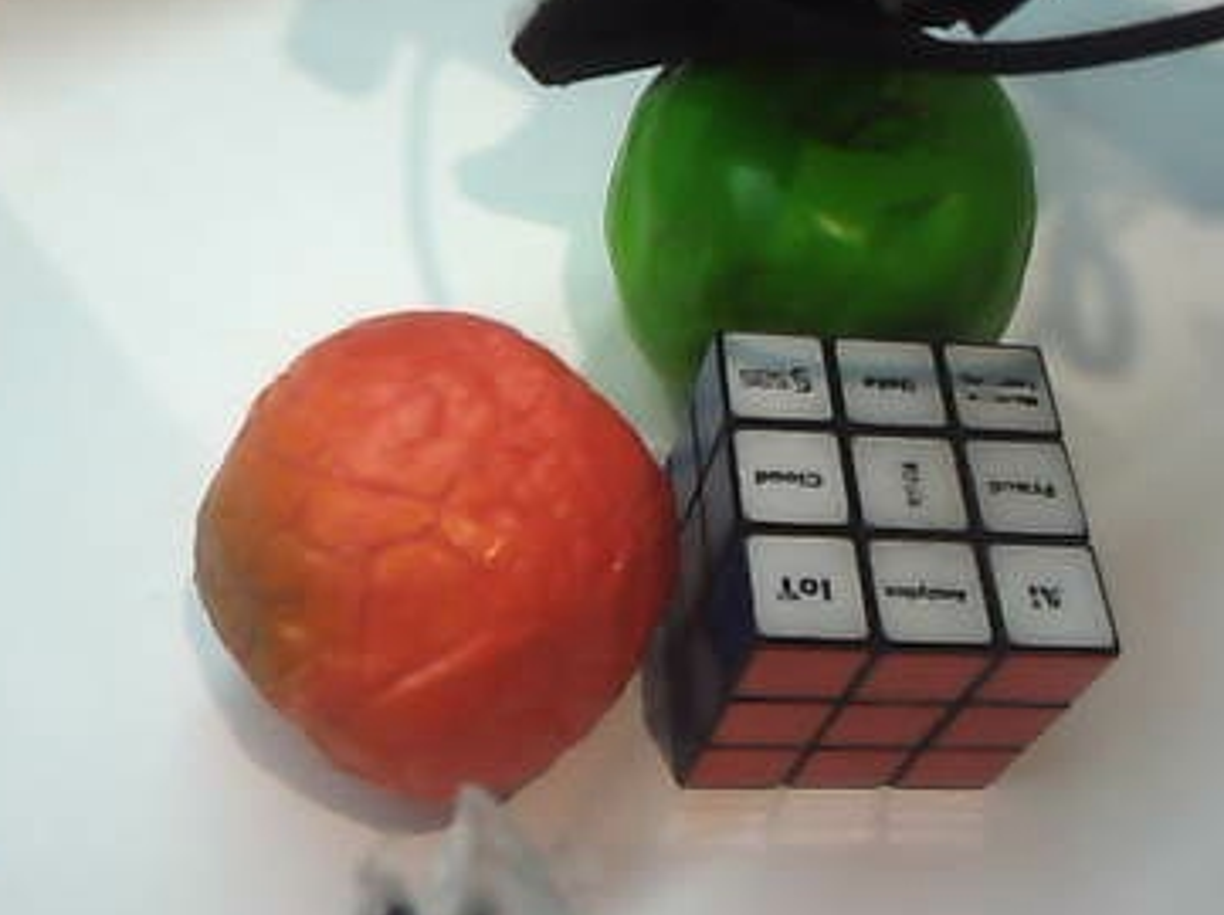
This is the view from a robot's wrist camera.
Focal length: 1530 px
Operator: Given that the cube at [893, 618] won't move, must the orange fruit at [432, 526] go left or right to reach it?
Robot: right
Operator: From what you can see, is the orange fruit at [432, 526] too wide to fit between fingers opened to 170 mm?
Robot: No
